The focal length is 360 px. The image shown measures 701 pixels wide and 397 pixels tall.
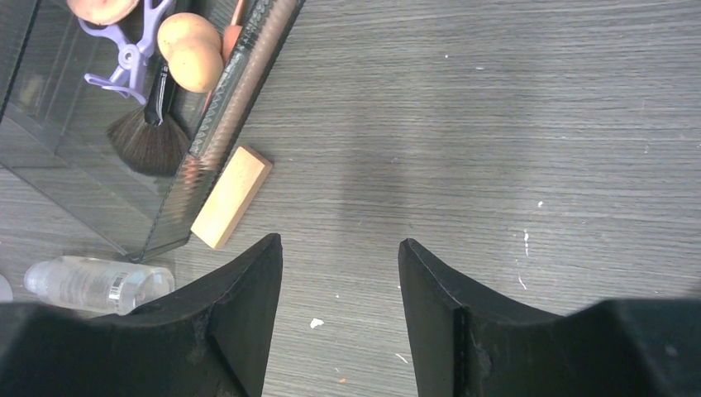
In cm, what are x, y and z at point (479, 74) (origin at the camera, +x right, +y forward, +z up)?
(8.2, 21.8, 7.9)

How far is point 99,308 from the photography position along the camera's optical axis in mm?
260

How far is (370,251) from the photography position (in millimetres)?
245

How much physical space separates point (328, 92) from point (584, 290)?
20.4 cm

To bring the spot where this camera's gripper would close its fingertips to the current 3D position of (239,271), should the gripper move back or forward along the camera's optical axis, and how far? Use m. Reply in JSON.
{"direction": "back", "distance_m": 0.047}

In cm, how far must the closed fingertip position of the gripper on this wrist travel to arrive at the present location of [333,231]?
10.1

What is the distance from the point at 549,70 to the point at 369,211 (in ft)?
0.452

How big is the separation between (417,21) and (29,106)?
0.326 metres

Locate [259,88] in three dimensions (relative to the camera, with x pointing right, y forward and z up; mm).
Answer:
(-61, 251, 81)

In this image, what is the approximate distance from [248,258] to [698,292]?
249 mm

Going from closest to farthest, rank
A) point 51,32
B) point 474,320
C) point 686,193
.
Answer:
point 474,320, point 686,193, point 51,32

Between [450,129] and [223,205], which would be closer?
[450,129]

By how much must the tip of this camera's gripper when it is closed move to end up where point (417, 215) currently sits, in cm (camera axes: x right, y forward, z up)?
(5.0, 8.6, 1.0)

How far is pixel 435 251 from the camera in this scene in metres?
0.234

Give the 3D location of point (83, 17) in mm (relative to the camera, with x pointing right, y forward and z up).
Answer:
(-184, 248, 130)

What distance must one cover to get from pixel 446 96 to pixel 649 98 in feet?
0.362

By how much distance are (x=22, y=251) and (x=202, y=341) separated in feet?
1.222

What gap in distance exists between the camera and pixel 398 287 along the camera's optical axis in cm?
24.2

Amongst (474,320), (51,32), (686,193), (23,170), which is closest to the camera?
(474,320)

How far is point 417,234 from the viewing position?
236 millimetres

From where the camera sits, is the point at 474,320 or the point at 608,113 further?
the point at 608,113

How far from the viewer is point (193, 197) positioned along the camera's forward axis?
0.840 feet

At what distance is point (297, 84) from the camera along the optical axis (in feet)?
0.811

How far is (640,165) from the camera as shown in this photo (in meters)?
0.202

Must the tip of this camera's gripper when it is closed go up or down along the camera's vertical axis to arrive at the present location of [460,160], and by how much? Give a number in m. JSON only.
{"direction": "up", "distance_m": 0.045}

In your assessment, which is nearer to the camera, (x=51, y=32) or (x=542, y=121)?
(x=542, y=121)

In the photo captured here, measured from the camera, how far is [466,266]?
0.230m
